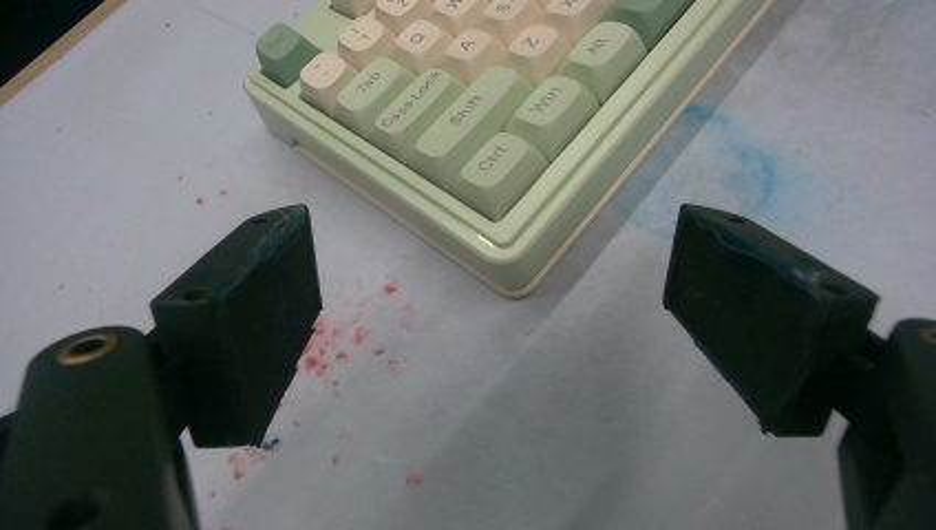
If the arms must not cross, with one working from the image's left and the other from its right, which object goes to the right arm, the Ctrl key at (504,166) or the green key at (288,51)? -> The Ctrl key.
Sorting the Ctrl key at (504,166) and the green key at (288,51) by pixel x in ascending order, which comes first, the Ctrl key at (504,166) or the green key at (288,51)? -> The green key.
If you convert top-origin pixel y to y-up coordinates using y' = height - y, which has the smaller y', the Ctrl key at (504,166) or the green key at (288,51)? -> The Ctrl key.
